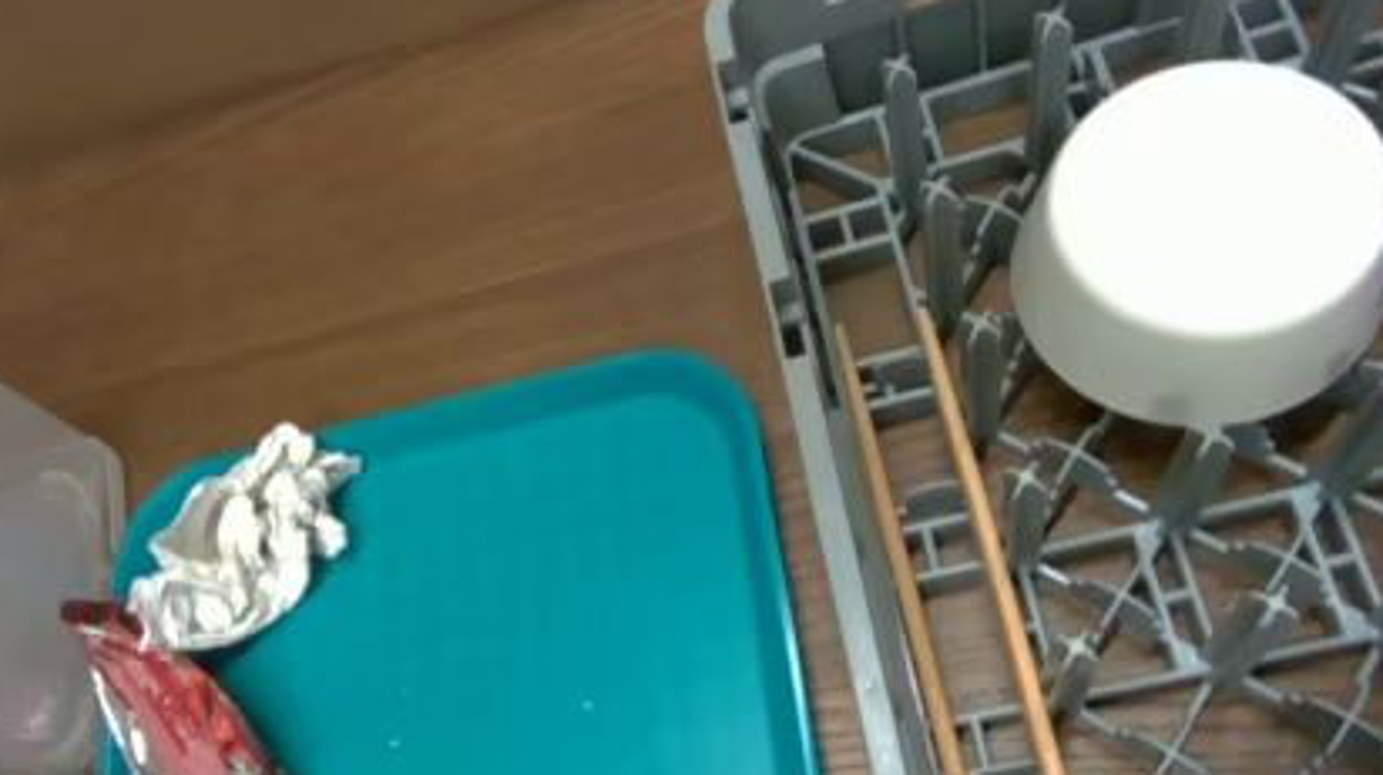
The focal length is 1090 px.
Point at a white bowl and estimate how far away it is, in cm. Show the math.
Pixel: (1200, 260)
Edges: (1203, 65), (1203, 424)
Size in pixels = 424 - 65 = 359 px
Actual size ≈ 11.3 cm
Depth = focal length · actual size / size in pixels = 1090 · 11.3 / 359 = 34.3 cm
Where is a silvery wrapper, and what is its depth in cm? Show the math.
Pixel: (240, 551)
Edges: (160, 643), (326, 453)
Size in pixels = √((326 - 160)² + (643 - 453)²) = 252 px
Actual size ≈ 10.5 cm
Depth = focal length · actual size / size in pixels = 1090 · 10.5 / 252 = 45.4 cm
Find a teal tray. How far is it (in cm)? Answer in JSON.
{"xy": [521, 686], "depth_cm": 43.9}
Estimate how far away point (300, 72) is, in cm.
59.4
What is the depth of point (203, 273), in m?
0.568
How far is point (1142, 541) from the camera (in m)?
0.375
